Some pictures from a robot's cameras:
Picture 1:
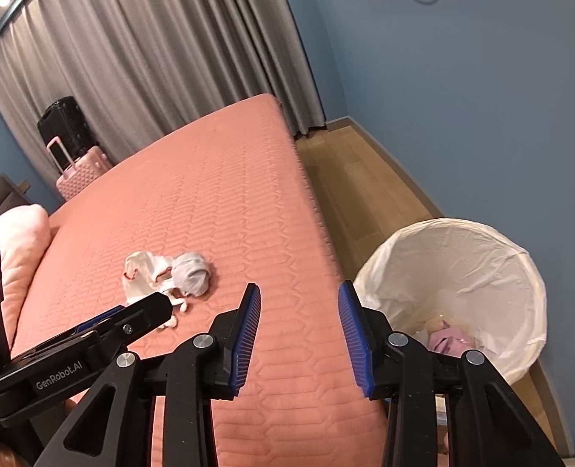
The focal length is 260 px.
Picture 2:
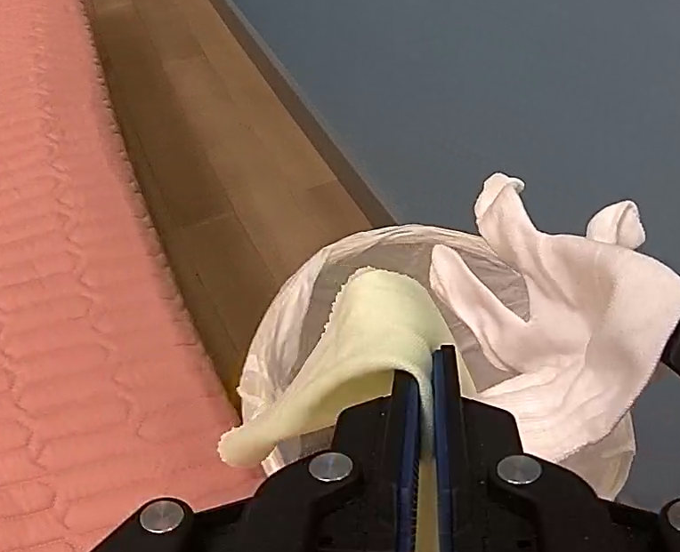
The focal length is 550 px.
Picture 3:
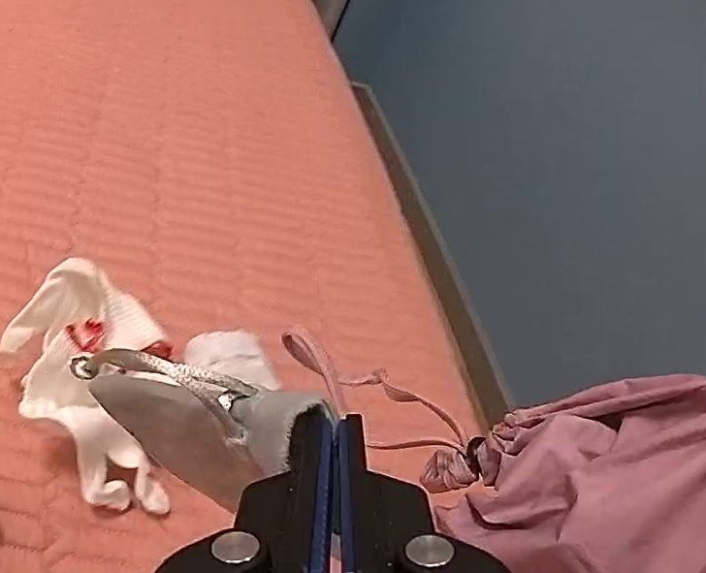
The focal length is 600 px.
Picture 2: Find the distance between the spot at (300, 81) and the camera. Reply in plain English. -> I'd estimate 115.8 cm.
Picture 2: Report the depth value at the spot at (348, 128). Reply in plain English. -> It's 105.3 cm away.
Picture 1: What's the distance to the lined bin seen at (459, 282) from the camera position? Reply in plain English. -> 36.8 cm from the camera.
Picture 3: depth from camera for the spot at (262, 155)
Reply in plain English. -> Looks like 57.5 cm.
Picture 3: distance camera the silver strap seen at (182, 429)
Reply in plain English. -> About 14.0 cm from the camera.
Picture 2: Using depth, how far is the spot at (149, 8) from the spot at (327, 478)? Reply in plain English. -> They're about 166.5 cm apart.
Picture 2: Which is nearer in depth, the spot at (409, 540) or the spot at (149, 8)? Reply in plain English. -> Looks like the spot at (409, 540).
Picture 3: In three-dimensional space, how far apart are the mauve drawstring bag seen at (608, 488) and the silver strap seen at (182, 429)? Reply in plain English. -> I'd say 11.1 cm.
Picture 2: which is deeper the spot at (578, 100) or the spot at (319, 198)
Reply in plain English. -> The more distant is the spot at (319, 198).
